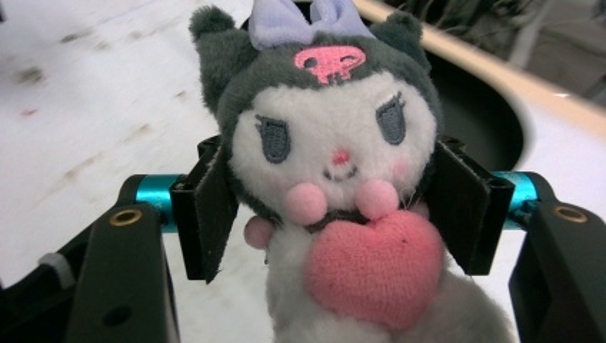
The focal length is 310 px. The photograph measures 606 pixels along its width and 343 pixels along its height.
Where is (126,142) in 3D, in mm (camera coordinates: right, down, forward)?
(-155, -25, 272)

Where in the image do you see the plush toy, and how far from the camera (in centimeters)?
[329,172], 8.2 centimeters

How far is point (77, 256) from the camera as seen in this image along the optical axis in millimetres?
68

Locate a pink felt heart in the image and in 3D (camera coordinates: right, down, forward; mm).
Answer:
[379,267], at (17, 22, 70)

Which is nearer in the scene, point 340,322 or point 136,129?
point 340,322

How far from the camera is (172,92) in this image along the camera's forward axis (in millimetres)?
308

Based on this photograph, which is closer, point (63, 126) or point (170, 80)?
point (63, 126)

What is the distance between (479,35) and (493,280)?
63.96 inches

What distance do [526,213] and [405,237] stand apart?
0.03 metres

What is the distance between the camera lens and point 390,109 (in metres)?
0.08

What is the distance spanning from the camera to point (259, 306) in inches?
7.97

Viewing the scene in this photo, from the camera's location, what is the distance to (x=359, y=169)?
82 mm

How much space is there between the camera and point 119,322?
0.05m

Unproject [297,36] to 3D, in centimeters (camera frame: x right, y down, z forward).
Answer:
(-0.1, -4.0, 9.3)

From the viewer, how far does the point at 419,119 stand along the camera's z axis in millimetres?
87

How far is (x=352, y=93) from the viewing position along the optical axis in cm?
8.3

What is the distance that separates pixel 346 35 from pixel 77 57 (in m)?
0.36

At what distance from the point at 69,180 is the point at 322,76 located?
0.26 meters
